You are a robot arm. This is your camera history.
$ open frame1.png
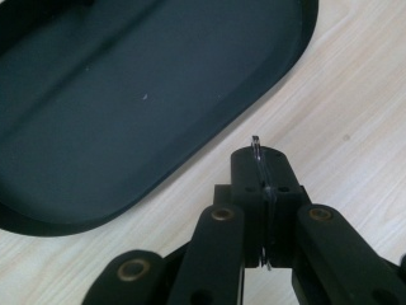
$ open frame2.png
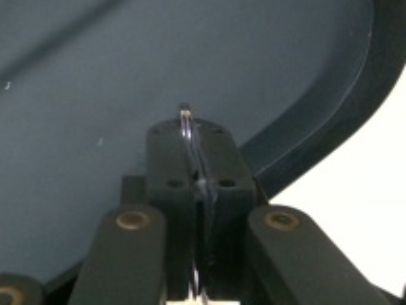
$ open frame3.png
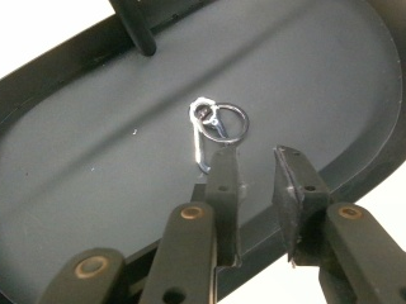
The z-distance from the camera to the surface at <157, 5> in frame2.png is 18.9 cm.
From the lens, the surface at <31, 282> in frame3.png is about 17.0 cm away.
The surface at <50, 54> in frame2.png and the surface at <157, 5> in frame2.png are 5.5 cm apart.
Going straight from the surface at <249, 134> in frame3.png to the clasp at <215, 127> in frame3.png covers 2.2 cm.
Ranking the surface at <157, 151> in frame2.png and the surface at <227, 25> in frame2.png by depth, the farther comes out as the surface at <227, 25> in frame2.png.
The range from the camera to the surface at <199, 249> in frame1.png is 6.0 cm.
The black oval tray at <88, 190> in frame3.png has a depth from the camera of 17.1 cm.
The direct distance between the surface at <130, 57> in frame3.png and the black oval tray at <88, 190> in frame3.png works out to 8.5 cm.
